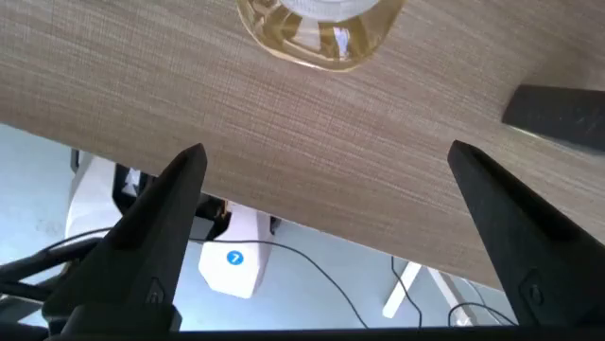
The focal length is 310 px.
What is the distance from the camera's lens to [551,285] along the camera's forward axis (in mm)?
77

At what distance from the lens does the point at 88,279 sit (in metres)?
0.068

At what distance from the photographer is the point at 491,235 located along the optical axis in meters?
0.102

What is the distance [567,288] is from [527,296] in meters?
0.017

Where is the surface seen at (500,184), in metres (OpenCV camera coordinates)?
(0.062, 0.005, 0.098)

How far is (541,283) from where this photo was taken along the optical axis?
8.1cm

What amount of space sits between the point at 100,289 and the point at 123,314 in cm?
1.2

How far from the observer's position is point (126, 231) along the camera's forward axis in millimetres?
82

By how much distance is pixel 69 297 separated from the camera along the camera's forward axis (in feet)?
0.211

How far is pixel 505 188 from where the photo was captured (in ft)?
0.314

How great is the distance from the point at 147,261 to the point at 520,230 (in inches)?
3.95

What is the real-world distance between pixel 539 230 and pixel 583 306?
0.063 feet

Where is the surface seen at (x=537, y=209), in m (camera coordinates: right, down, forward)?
(0.066, 0.011, 0.087)

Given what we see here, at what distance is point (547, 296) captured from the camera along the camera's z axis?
0.078 m

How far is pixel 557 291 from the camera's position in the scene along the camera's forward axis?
0.075m

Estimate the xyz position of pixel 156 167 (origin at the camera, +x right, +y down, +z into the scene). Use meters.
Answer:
(-0.120, -0.002, 0.252)

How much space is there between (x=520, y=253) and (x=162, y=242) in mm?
101
